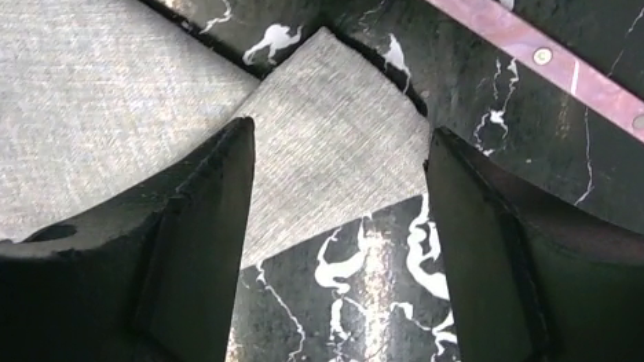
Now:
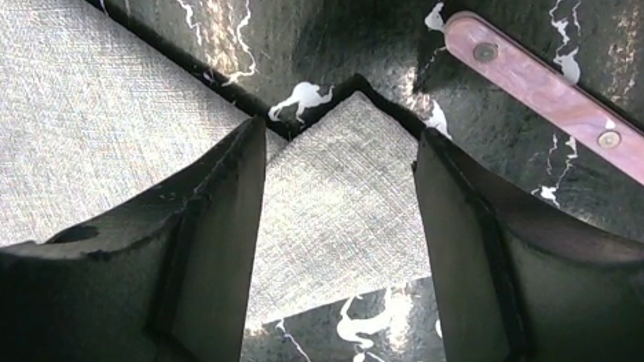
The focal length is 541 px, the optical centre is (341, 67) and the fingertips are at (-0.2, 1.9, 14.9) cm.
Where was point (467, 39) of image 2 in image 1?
out of view
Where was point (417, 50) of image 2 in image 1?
out of view
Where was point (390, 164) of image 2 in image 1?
[355, 93]
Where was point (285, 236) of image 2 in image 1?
[263, 175]
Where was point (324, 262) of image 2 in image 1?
[299, 196]
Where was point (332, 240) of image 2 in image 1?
[307, 174]
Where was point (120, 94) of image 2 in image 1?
[106, 42]
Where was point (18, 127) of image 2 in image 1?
[5, 88]
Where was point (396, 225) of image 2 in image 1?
[364, 151]
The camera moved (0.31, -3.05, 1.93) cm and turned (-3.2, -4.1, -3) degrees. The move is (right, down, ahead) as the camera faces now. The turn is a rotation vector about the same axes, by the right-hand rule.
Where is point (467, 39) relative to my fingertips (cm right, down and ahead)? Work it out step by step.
Same point in image 1: out of view, so can't triangulate
Depth by eye ≈ 14.6 cm
Right of the camera = (x − centre x) × depth / focal length = (467 − 341) × 14.6 / 541 = 3.4 cm
Down from the camera = (y − centre y) × depth / focal length = (39 − 67) × 14.6 / 541 = -0.8 cm
From the fingertips = (right, down, depth) − fingertips = (3.4, -0.8, 14.6) − (-0.2, 1.9, 14.9) = (3.6, -2.7, -0.3) cm
Would the fingertips close on that exact spot? no
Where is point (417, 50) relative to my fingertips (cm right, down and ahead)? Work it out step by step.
Same point in image 1: out of view, so can't triangulate
Depth by eye ≈ 15.7 cm
Right of the camera = (x − centre x) × depth / focal length = (417 − 341) × 15.7 / 541 = 2.2 cm
Down from the camera = (y − centre y) × depth / focal length = (50 − 67) × 15.7 / 541 = -0.5 cm
From the fingertips = (right, down, depth) − fingertips = (2.2, -0.5, 15.7) − (-0.2, 1.9, 14.9) = (2.4, -2.4, 0.8) cm
Would the fingertips close on that exact spot? no
